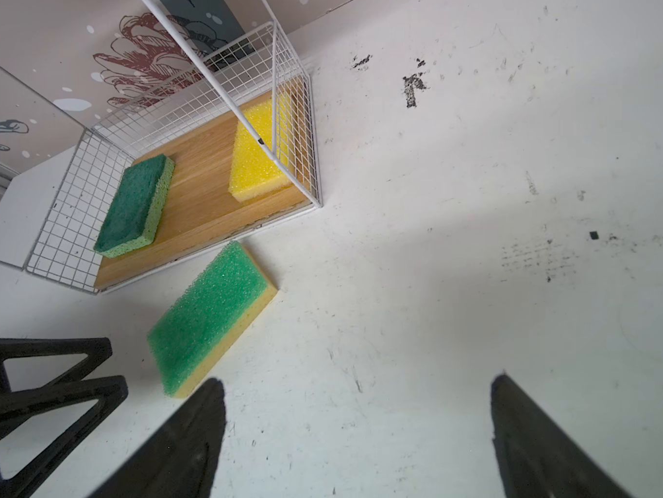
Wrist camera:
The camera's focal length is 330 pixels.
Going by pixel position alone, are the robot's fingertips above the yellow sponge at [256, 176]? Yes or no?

No.

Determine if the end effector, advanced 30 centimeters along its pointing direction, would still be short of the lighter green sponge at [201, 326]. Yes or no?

No

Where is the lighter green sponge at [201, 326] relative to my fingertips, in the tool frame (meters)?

Move 0.136 meters left, 0.133 meters down and 0.154 meters forward.

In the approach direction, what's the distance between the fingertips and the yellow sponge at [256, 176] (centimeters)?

25.0 centimeters more.

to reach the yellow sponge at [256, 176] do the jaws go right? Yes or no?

No

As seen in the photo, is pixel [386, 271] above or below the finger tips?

In the photo, pixel [386, 271] is above the finger tips.

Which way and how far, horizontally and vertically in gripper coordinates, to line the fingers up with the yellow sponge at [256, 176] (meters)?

In gripper coordinates, pointing the fingers straight at the yellow sponge at [256, 176] calls for a shift of 0.099 meters left and 0.038 meters down.

